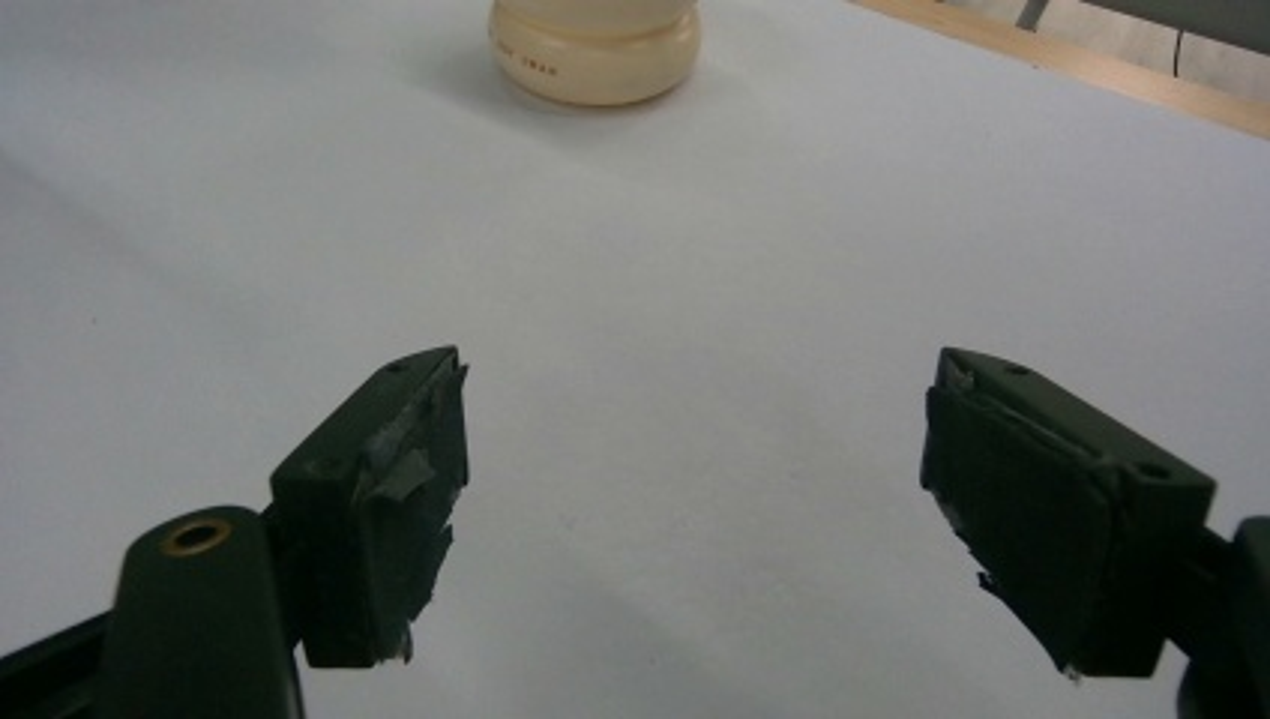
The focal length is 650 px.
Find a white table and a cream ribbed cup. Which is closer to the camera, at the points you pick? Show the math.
White table: at (720, 271), depth ≈ 24.0 cm
Cream ribbed cup: at (597, 49), depth ≈ 27.7 cm
Compare the depths: 24.0 < 27.7
Closer: white table
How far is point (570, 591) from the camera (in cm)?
16.6
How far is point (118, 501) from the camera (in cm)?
17.5
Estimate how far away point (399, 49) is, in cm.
33.0
